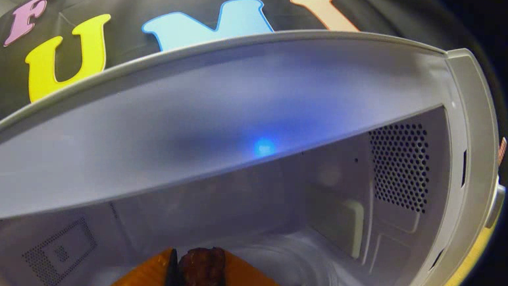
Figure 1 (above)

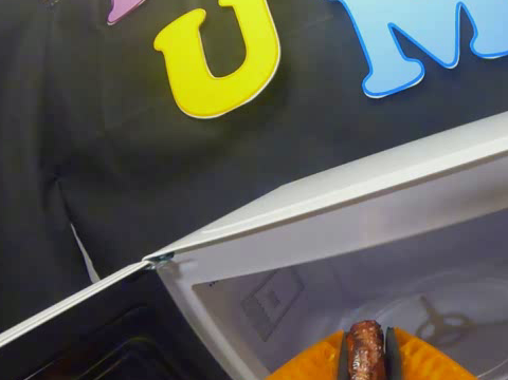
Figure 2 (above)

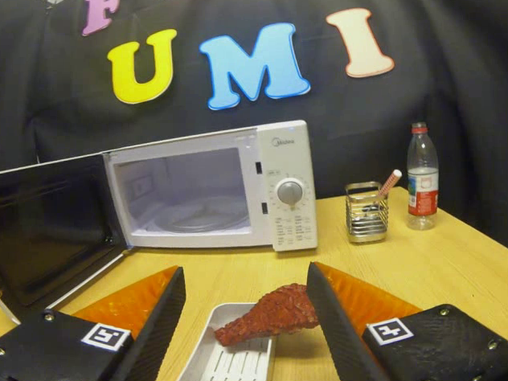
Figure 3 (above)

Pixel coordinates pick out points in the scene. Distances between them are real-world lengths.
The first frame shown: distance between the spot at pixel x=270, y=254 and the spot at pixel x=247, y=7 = 63.8 cm
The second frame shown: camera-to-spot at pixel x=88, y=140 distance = 85.4 cm
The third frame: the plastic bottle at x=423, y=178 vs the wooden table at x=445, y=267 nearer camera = The wooden table
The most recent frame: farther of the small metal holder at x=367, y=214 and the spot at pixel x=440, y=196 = The spot at pixel x=440, y=196
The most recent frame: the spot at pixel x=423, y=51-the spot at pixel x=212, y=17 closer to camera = The spot at pixel x=423, y=51
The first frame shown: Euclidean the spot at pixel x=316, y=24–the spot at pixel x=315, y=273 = 62.9 cm
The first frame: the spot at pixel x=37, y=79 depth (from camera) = 35.0 cm
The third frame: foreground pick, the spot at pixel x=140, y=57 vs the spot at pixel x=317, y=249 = The spot at pixel x=317, y=249
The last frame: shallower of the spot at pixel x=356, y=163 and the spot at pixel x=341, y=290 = The spot at pixel x=341, y=290
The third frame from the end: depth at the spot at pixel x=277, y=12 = 49.9 cm
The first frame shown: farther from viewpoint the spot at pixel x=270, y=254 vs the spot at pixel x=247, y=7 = The spot at pixel x=247, y=7
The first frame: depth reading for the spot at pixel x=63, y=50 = 38.2 cm
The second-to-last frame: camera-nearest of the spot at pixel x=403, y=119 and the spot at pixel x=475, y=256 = The spot at pixel x=475, y=256
